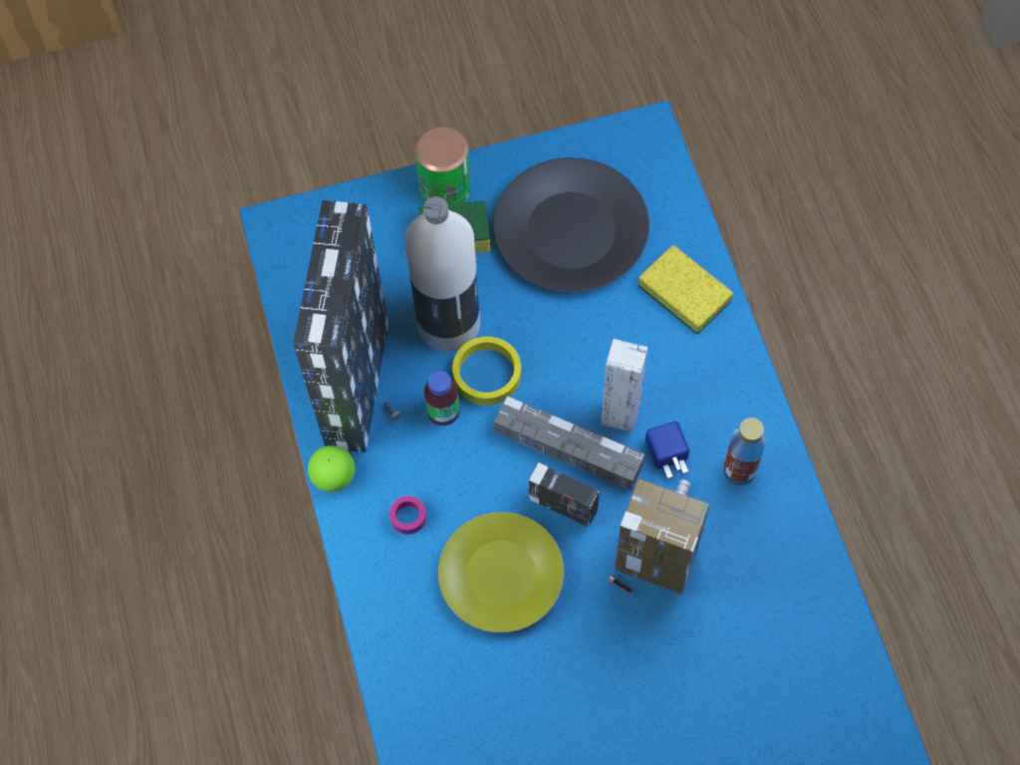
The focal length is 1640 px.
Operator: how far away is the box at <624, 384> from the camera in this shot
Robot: 2.09 m
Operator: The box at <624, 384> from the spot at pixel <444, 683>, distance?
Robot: 0.44 m
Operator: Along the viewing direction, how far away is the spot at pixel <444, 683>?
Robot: 2.07 m
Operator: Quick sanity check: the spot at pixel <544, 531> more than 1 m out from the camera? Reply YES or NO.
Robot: YES
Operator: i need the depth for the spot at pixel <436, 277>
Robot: 2.08 m
